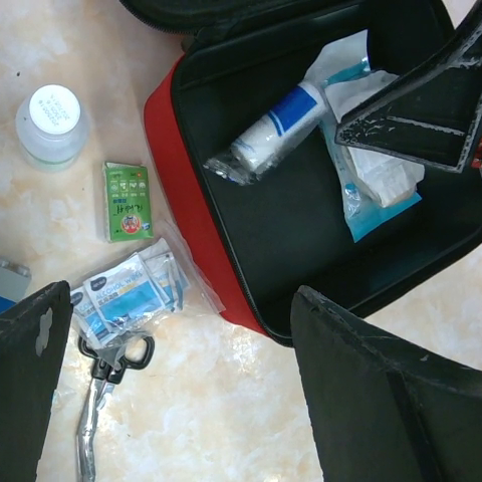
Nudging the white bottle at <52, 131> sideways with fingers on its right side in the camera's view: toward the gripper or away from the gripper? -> away from the gripper
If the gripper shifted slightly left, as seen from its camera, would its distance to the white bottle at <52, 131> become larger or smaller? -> smaller
